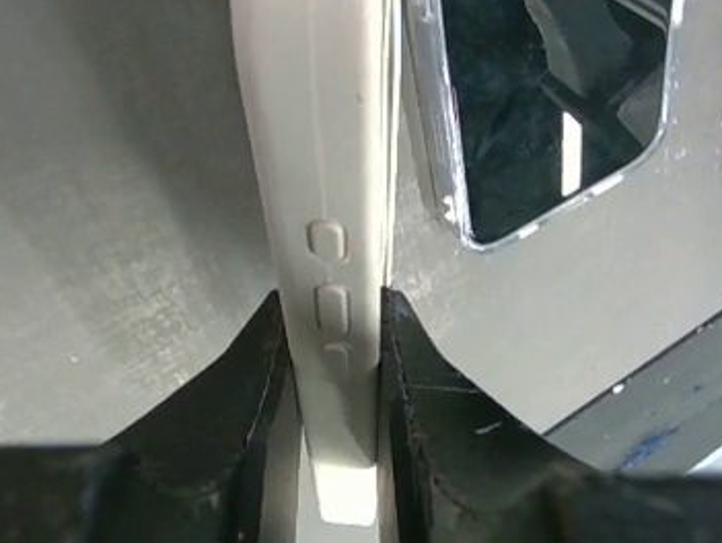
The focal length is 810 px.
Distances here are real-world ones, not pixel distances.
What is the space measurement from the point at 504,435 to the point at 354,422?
3.0 centimetres

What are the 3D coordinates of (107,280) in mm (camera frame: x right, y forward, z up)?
(-57, 178, -2)

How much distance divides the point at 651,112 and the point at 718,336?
6.88 inches

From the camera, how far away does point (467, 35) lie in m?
0.18

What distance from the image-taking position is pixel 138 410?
20.8cm

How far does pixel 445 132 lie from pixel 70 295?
0.09m

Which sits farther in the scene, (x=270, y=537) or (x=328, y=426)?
(x=328, y=426)

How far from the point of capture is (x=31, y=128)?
0.485ft

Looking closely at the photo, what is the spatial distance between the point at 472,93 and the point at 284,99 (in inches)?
5.18

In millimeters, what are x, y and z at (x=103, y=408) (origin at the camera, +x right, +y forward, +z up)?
(-64, 201, -34)

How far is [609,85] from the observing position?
21.2cm

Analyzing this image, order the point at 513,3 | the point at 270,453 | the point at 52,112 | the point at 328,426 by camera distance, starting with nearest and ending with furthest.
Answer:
the point at 270,453 < the point at 328,426 < the point at 52,112 < the point at 513,3

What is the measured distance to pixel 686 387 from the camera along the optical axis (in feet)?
1.24

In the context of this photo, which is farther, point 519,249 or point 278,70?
point 519,249

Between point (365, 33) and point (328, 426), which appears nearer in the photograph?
point (365, 33)

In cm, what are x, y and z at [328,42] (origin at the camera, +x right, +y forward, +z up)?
(-0.3, 6.0, 1.7)

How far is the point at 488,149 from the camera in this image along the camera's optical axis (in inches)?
7.98

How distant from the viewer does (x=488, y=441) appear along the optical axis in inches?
3.19

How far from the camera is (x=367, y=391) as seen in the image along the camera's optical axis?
104 millimetres

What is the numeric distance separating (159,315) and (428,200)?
77 millimetres

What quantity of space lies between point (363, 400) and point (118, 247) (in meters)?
0.09

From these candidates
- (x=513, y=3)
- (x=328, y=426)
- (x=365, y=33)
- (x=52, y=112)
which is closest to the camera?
(x=365, y=33)

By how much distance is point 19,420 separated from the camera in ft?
0.62
